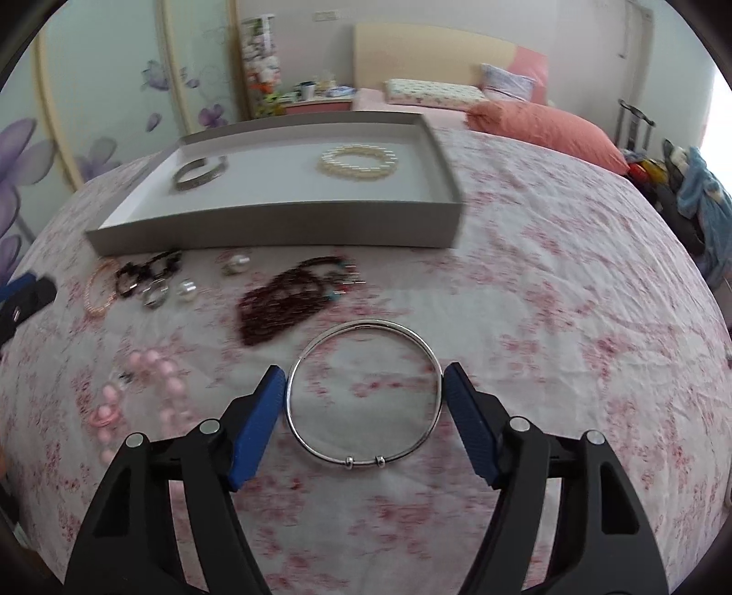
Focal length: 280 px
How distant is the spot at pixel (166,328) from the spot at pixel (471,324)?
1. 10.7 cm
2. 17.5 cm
2
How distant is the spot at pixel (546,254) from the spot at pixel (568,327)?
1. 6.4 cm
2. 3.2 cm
1
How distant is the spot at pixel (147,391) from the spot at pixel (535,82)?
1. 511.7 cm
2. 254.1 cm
2
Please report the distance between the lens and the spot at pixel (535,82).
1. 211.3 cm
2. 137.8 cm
2
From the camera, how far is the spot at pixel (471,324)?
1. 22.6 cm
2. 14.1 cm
2
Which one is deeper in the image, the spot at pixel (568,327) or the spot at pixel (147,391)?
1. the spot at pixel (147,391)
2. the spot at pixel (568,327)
2
